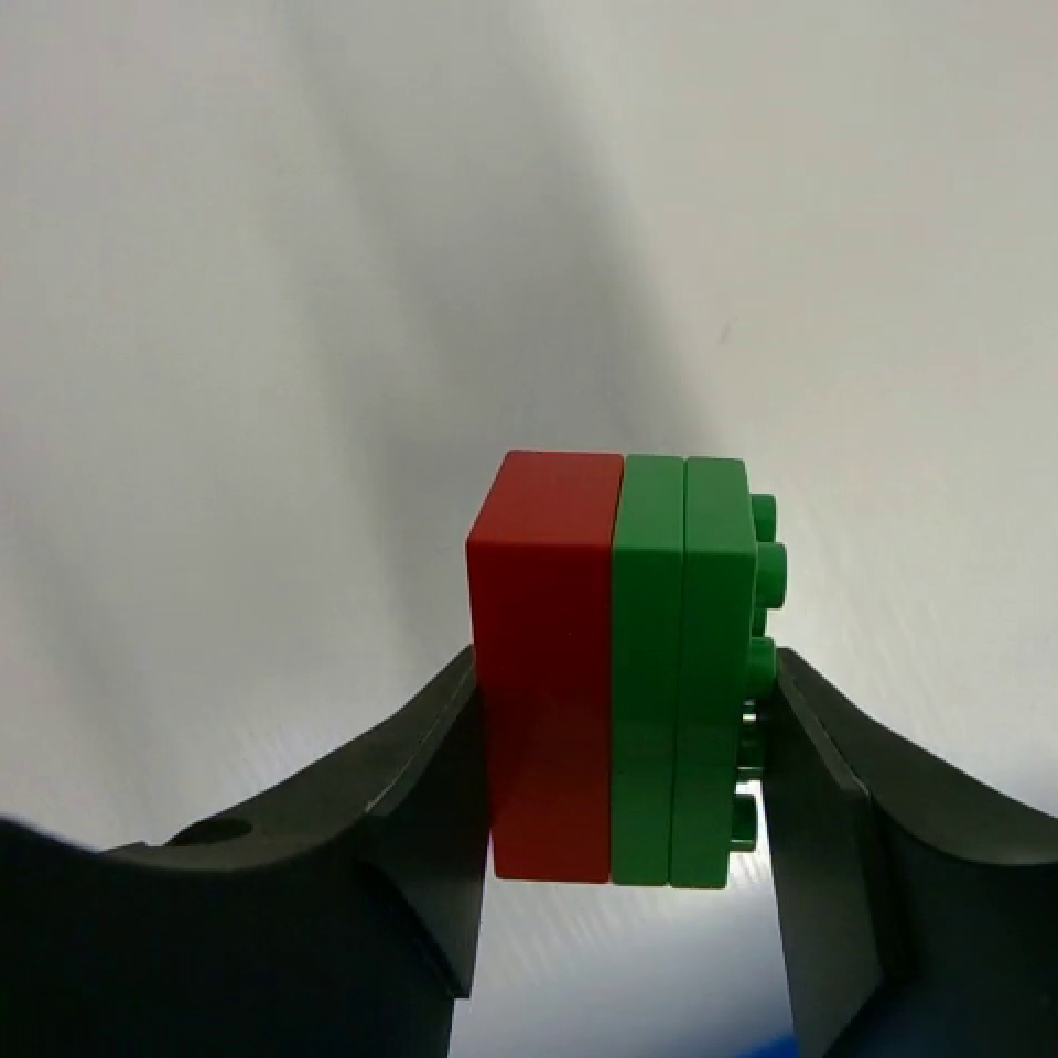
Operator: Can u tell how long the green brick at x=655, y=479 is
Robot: ~2.7 inches
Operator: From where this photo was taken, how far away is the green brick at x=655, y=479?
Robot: ~5.1 inches
